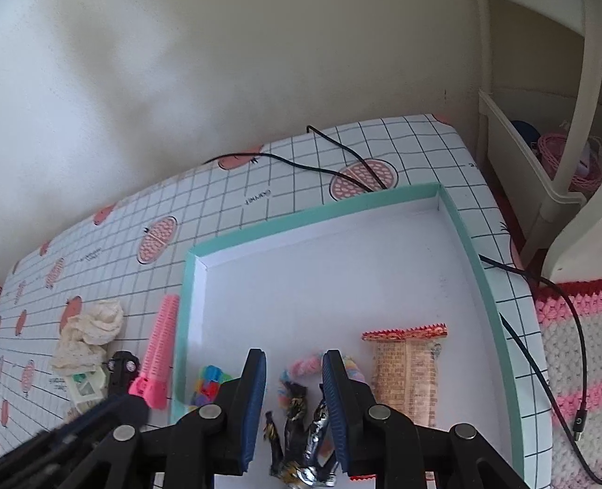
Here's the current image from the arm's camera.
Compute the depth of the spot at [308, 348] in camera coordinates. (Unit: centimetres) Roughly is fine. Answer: It's 19 centimeters away.
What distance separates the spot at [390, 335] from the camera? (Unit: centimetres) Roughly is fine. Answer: 16 centimeters from the camera.
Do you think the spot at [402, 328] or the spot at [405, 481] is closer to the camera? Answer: That would be the spot at [405, 481].
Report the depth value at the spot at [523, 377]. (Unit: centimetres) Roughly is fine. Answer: Roughly 14 centimeters from the viewpoint.
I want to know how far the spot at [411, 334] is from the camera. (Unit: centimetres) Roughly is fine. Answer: Maybe 16 centimeters.
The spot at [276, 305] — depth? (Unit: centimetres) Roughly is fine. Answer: Close to 22 centimeters.
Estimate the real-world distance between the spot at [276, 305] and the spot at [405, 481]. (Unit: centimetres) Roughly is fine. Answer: My estimate is 18 centimeters.
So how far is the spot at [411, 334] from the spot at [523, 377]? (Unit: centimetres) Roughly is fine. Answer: Around 9 centimeters, point to point.
